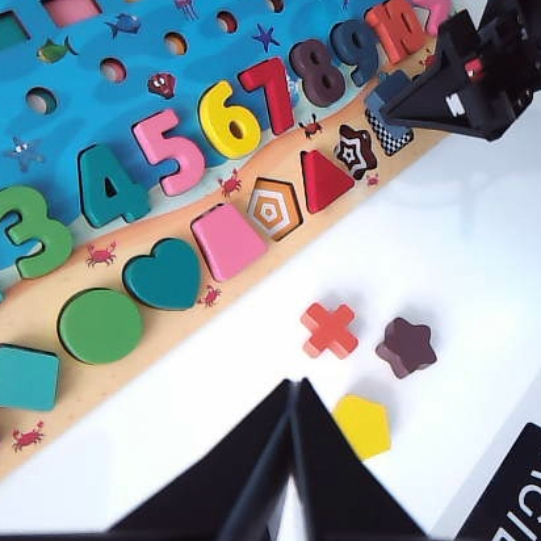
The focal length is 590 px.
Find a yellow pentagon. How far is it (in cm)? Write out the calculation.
Location: (361, 426)
Opposite edges: (348, 394), (384, 451)
Apparent size = √((384 - 348)² + (451 - 394)²) = 67 px
Actual size ≈ 3.3 cm
Distance from the camera = focal length × actual size / apparent size = 590 × 3.3 / 67 = 29.1 cm
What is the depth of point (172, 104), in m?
0.290
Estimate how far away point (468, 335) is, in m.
0.359
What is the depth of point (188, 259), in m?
0.282
